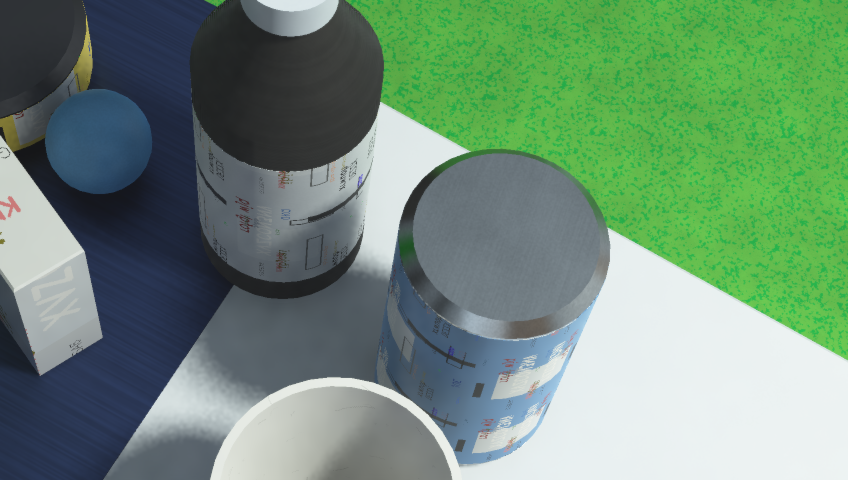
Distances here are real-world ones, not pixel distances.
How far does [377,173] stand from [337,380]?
5.77 inches

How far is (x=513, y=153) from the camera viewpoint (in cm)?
50.9

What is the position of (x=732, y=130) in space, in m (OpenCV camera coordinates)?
(0.304, -0.108, 1.589)

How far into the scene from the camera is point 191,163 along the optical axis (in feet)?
2.08

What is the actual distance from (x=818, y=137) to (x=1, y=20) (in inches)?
44.31

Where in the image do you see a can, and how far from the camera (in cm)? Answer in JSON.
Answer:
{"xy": [490, 296], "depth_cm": 48.4}

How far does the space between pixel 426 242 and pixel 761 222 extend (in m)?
1.10

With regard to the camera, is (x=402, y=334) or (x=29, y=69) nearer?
(x=402, y=334)

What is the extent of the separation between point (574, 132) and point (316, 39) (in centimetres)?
109.5

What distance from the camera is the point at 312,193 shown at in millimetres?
540

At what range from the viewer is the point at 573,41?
162.0 centimetres

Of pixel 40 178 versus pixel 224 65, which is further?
pixel 40 178

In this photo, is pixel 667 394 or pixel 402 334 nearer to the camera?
pixel 402 334

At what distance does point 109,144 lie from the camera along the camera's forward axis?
593 millimetres

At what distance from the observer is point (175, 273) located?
61.1 centimetres

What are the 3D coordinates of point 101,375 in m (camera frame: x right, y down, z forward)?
(-0.118, 0.050, 0.590)

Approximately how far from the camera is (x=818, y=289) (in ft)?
4.98

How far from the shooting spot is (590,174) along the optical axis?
5.090ft
